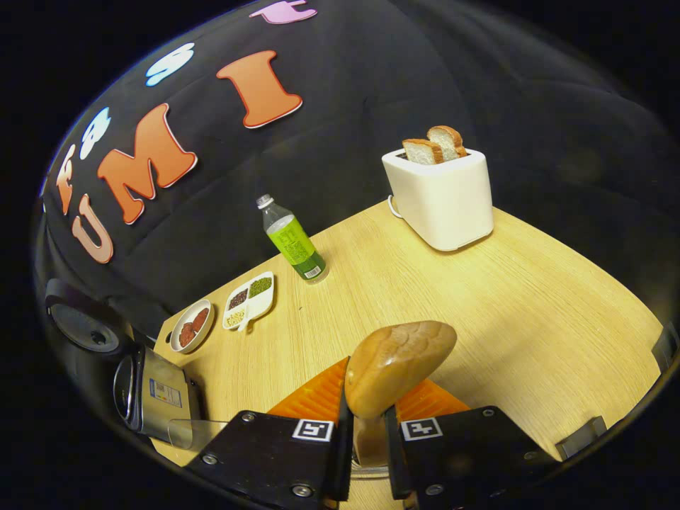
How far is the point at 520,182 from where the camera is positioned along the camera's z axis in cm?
50.7

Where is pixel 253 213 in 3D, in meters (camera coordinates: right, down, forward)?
(-0.256, -0.138, 0.624)

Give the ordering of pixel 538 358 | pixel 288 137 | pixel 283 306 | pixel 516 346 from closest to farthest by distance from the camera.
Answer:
pixel 538 358, pixel 516 346, pixel 283 306, pixel 288 137

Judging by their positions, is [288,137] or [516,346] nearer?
[516,346]

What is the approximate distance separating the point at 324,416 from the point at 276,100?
0.682m

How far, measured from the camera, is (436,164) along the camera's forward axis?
263 mm

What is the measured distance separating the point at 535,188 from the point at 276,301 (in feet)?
2.661

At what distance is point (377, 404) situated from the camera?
8.0 centimetres

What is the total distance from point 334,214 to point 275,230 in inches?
12.41

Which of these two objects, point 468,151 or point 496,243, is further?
point 496,243

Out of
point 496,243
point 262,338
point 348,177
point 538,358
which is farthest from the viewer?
point 348,177

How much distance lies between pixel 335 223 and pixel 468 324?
1.747ft

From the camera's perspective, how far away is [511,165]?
50.2cm

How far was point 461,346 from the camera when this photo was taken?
215mm

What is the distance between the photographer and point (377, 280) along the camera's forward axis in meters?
0.381

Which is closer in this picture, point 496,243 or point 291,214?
point 496,243

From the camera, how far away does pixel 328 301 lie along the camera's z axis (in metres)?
0.394

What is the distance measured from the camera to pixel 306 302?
1.376ft

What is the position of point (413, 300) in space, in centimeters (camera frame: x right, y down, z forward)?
(10.5, 7.5, 30.9)

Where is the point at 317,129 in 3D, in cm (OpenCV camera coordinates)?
(-7.0, -38.4, 52.2)

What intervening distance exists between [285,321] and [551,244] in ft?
1.639

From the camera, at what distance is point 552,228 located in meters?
0.481

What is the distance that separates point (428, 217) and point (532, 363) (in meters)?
0.268
